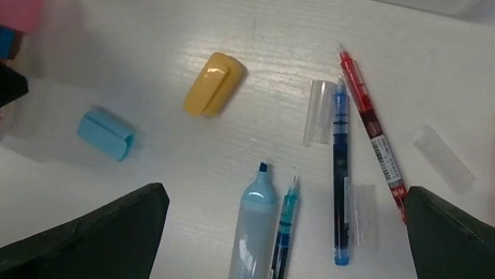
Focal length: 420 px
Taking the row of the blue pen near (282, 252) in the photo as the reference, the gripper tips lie above it.
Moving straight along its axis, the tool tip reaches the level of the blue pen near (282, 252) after 4.3 centimeters.
